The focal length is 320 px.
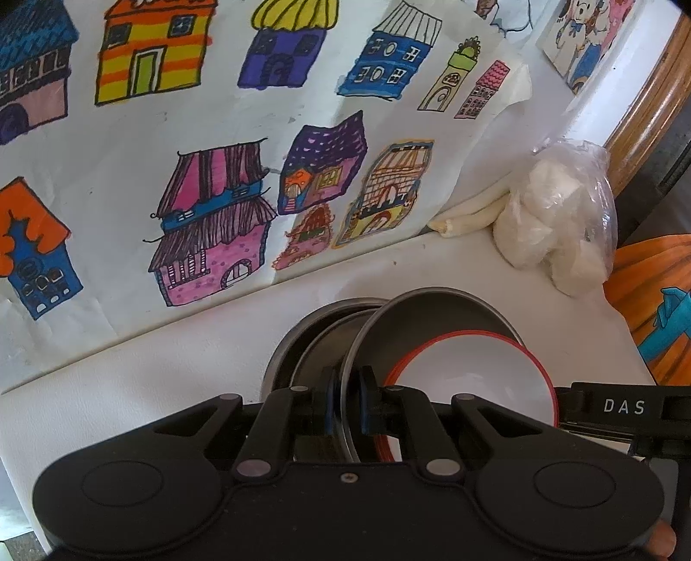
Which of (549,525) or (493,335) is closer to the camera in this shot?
(549,525)

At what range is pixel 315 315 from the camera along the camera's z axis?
204 millimetres

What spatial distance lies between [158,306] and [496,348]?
0.199 meters

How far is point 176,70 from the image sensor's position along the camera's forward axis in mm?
82

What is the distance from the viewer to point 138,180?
0.108m

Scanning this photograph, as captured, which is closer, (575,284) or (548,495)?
(548,495)

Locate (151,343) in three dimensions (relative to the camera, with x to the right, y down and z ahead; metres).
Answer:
(-0.125, 0.029, 0.177)

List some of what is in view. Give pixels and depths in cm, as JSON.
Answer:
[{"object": "steel bowl", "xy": [432, 315], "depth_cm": 17.6}, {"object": "pale stalk", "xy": [471, 219], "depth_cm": 36.0}, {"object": "white table", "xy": [173, 371], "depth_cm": 17.4}]

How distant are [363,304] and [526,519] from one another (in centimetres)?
18.7

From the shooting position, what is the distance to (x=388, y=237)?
29.9 cm

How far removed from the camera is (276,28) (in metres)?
0.090

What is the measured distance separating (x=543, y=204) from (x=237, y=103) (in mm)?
340

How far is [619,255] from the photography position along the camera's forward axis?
58.8 cm

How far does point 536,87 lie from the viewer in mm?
241

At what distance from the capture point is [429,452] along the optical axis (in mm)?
64

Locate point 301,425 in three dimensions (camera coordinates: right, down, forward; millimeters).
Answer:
(-15, 41, 96)

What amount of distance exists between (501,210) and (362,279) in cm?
23.0

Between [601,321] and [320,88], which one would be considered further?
[601,321]
